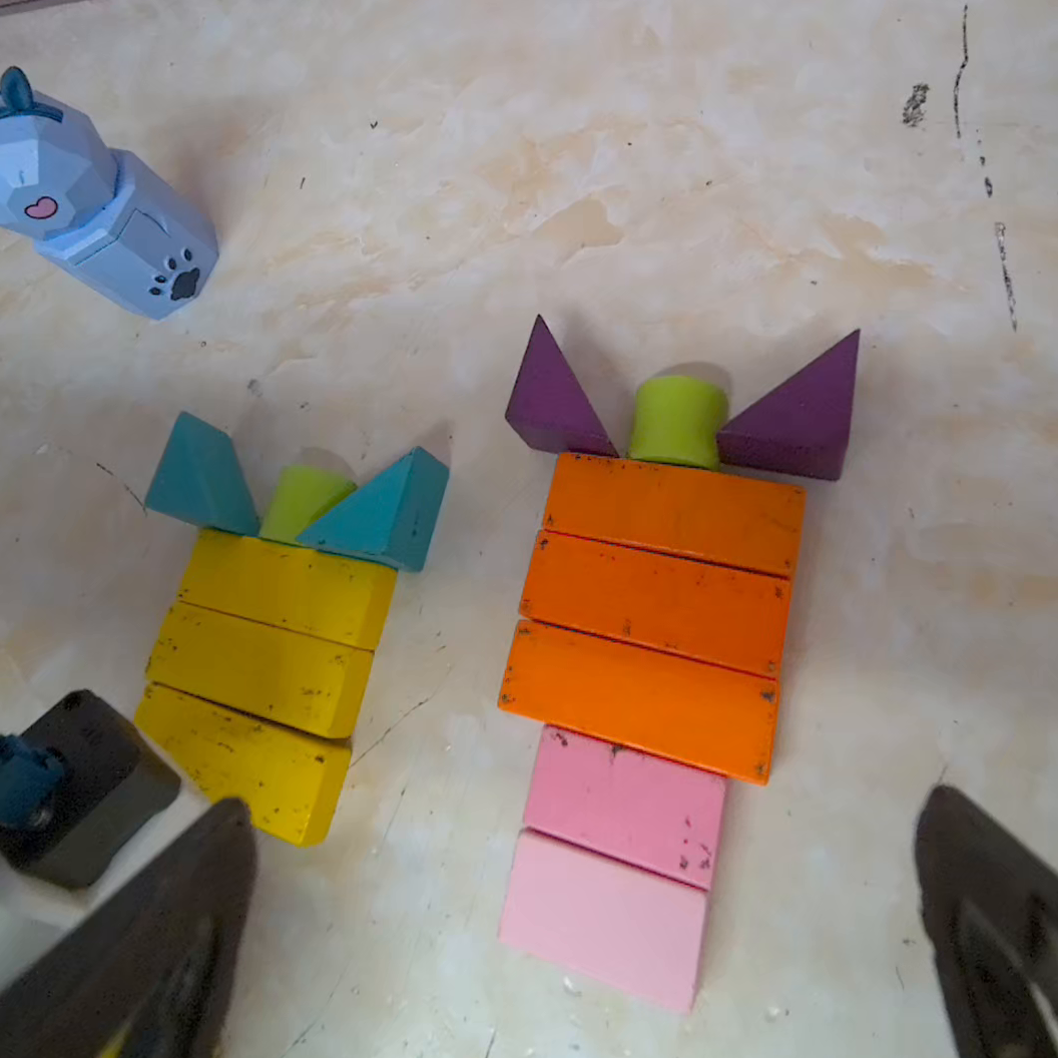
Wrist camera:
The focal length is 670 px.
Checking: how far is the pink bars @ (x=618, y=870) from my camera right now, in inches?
Approx. 7.9 inches
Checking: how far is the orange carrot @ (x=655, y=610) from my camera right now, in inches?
Approx. 8.8 inches
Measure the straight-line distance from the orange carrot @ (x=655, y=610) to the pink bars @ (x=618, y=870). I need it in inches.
Approx. 2.9 inches
